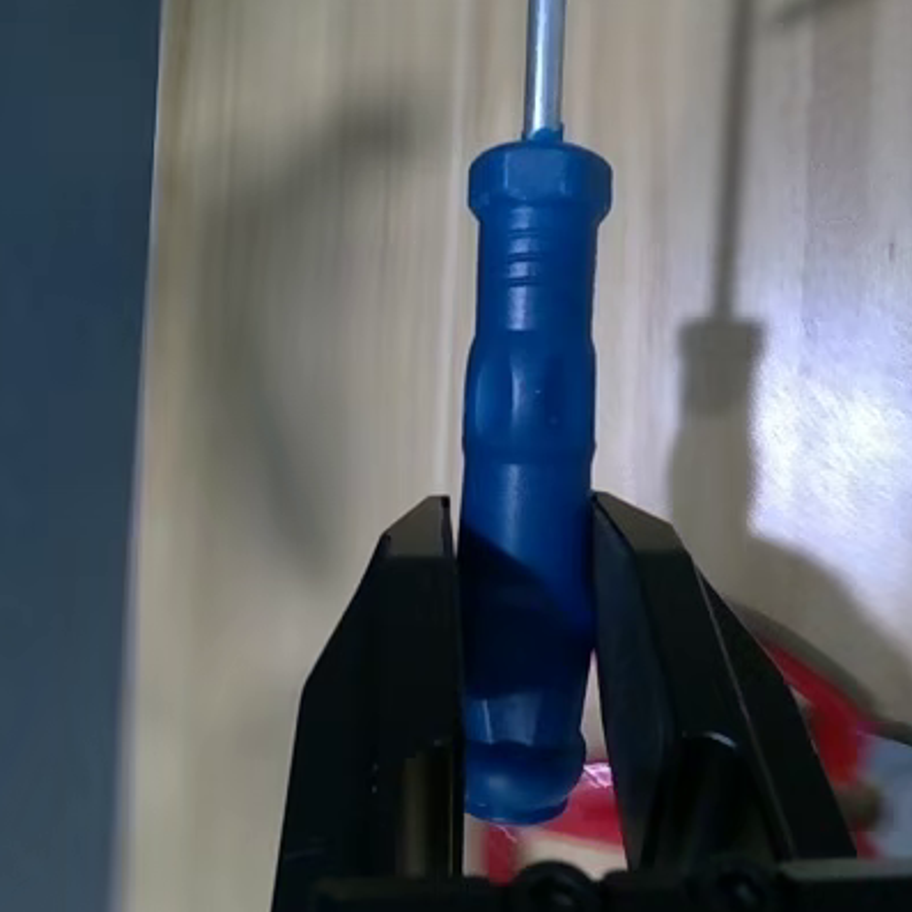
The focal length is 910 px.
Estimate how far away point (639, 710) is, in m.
0.097
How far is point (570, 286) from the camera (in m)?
0.120
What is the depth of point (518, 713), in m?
0.120
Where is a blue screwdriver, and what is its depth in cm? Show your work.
Pixel: (527, 570)
Edge pixels: (466, 386), (594, 389)
Span in the image = sqrt((594 - 466)^2 + (389 - 386)^2) = 128 px
Physical span ≈ 1.7 cm
Distance from the camera = focal length * physical span / span in the image = 910 * 1.7 / 128 = 12.1 cm
